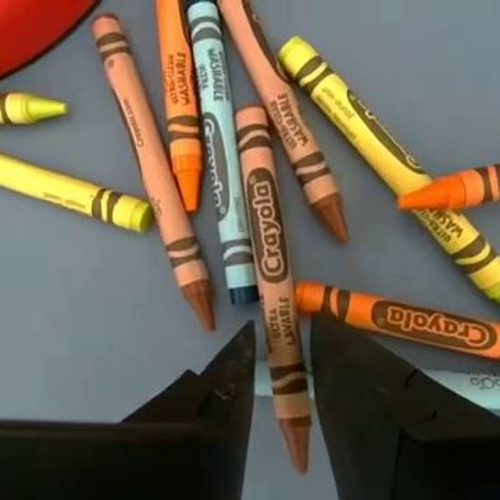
### What distance is the yellow crayon at pixel x=118, y=209 from the camera at (meters)?
0.119

### What length does the brown crayon at pixel x=254, y=139 have (meters)?
0.091

